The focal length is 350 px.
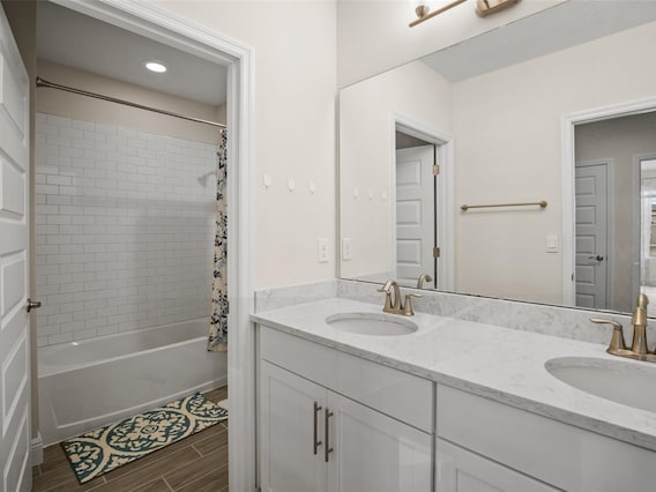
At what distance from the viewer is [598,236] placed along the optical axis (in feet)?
3.94

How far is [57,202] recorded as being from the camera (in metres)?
2.75

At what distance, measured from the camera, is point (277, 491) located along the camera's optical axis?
1490 millimetres

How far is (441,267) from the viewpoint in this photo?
1.63 meters

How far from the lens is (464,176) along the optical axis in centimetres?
156

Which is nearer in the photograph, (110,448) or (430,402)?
(430,402)

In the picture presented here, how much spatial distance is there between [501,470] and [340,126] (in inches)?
67.3

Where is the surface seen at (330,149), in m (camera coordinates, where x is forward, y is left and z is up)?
(1.98, -0.02, 0.54)

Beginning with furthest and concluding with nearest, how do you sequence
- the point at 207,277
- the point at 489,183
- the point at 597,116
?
the point at 207,277, the point at 489,183, the point at 597,116

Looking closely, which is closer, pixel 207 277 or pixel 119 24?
pixel 119 24

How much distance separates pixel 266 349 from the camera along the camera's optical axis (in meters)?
1.56

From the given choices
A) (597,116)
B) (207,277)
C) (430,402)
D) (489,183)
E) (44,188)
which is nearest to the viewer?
(430,402)

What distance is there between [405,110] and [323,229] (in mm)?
736

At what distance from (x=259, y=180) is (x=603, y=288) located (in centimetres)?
141

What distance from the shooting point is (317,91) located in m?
1.91

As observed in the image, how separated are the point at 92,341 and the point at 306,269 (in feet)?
6.92

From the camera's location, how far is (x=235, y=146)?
160 centimetres

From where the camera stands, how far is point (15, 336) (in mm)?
1406

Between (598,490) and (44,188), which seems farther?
(44,188)

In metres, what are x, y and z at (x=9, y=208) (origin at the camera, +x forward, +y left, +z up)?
(1.31, 1.13, 0.13)

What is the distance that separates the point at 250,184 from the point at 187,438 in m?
1.62

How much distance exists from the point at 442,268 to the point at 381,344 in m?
0.62

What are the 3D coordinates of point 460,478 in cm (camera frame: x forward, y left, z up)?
(90, -34, -60)
